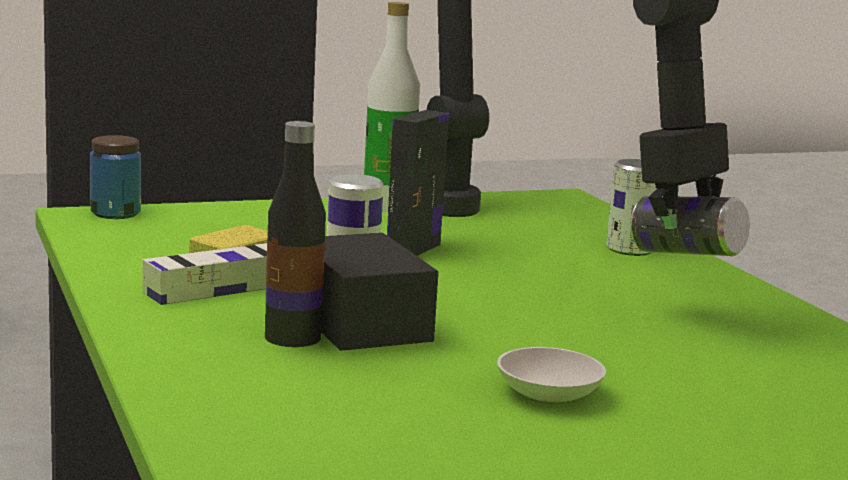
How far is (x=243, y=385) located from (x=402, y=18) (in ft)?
2.584

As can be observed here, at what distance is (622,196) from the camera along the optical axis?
179.1cm

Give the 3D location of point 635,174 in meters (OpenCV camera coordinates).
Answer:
(0.282, -0.087, 1.775)

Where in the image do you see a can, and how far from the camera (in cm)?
(694, 228), 148.3 cm

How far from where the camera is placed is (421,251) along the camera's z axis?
5.755 ft

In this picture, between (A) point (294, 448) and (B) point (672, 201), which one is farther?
(B) point (672, 201)

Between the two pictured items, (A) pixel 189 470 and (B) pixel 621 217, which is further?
(B) pixel 621 217

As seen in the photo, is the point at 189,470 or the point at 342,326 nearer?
the point at 189,470

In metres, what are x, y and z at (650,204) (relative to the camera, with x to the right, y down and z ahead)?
(0.261, -0.041, 1.532)

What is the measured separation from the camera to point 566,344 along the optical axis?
144.9 cm

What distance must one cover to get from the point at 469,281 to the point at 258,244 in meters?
0.264

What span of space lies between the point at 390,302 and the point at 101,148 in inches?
23.75

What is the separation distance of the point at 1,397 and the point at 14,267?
3.836 feet

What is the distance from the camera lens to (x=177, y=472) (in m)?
1.093

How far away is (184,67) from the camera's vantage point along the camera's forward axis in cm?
282.9

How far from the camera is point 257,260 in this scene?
1.556m

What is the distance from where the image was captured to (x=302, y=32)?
114.32 inches

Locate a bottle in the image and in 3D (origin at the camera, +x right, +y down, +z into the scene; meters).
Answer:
(295, 246), at (-0.131, 0.007, 1.361)

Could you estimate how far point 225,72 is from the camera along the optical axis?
2.864 meters
